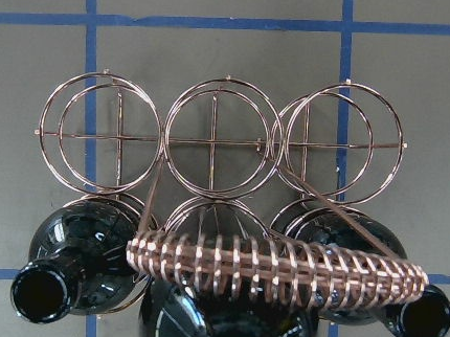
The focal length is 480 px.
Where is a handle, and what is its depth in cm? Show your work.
Location: (280, 270)
Edge pixels: (127, 247), (422, 292)
Size in pixels = sqrt((422 - 127)^2 + (292 - 247)^2) = 298 px
True size ≈ 9.4 cm
Distance = focal length * true size / size in pixels = 480 * 9.4 / 298 = 15.1 cm
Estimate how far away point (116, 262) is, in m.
0.286
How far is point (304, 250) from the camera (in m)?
0.153
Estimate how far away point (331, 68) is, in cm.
45.2
